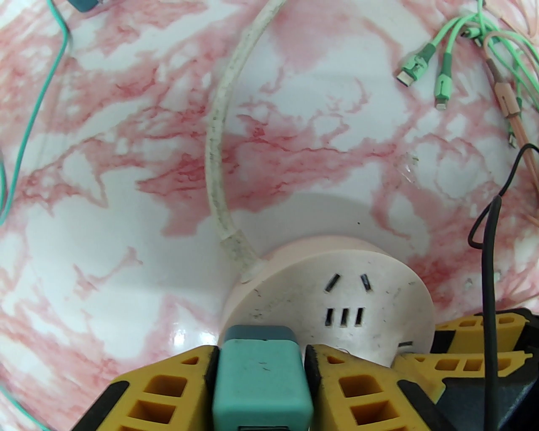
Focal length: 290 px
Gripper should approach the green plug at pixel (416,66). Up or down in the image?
Up
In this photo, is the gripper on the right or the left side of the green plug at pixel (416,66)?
Left
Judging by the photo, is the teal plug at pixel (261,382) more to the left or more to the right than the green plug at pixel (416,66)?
Left
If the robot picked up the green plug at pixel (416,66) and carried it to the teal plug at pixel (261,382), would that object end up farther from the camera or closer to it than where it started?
Closer
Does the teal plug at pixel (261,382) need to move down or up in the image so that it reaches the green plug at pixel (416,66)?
Up
